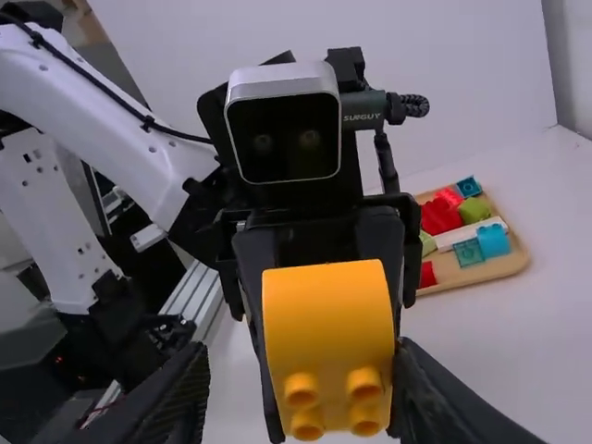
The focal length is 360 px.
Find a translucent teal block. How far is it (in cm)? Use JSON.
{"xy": [494, 240], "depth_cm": 47.1}
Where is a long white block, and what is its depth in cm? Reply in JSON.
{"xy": [467, 234], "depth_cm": 51.4}
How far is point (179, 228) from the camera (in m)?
0.273
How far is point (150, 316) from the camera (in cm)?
56.6
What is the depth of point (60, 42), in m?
0.274
